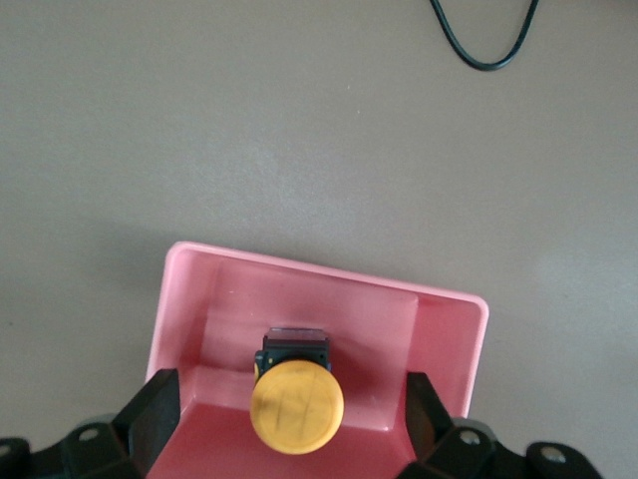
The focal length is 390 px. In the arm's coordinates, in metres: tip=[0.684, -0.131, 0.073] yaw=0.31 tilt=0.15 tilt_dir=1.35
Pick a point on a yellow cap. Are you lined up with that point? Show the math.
Yellow cap: pixel (296, 405)
Spot straight below the gripper: (296, 381)
Offset right in the picture ~ 0.001 m
Offset up in the picture ~ -0.008 m
Picture right, in the arm's axes = (cos(yaw), sin(yaw)) = (cos(0.31), sin(0.31)) = (0.952, 0.305)
Picture up, in the arm's axes = (-sin(yaw), cos(yaw)) = (-0.305, 0.952)
Move = offset right * picture right + offset up * picture up = 0.001 * (0.952, 0.305) + (-0.008) * (-0.305, 0.952) = (0.003, -0.007) m
Target = tip + move = (0.684, -0.131) + (0.003, -0.007) = (0.687, -0.138) m
Distance to move = sqrt(0.003**2 + (-0.007)**2) = 0.008 m
Lined up (within 0.02 m)? 0.008 < 0.02, so yes
